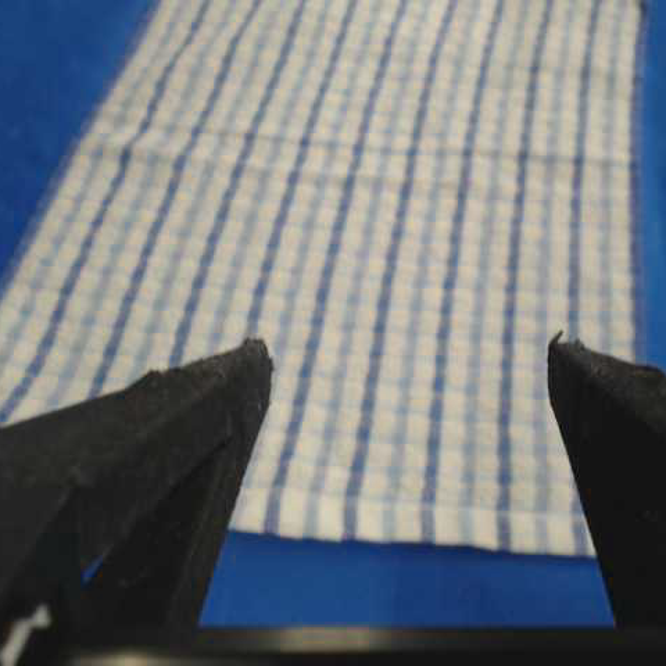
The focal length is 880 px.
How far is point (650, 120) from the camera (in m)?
0.440
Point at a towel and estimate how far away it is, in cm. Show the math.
Location: (385, 207)
Opposite edges: (17, 265), (633, 278)
Apparent size = √((633 - 17)² + (278 - 265)²) = 616 px
True size ≈ 26.3 cm
Depth = focal length × true size / apparent size = 880 × 26.3 / 616 = 37.6 cm
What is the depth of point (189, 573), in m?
0.128
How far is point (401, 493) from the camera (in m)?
0.315
